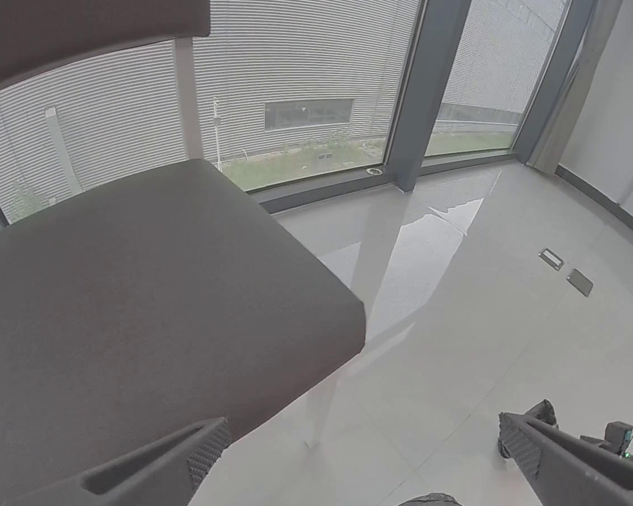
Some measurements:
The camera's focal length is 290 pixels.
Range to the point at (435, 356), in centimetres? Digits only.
67.9
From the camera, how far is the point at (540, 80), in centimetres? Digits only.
160.3
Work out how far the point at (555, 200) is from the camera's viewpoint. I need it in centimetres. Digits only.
155.9
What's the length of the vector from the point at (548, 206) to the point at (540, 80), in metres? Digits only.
1.041
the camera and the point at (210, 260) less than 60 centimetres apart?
yes
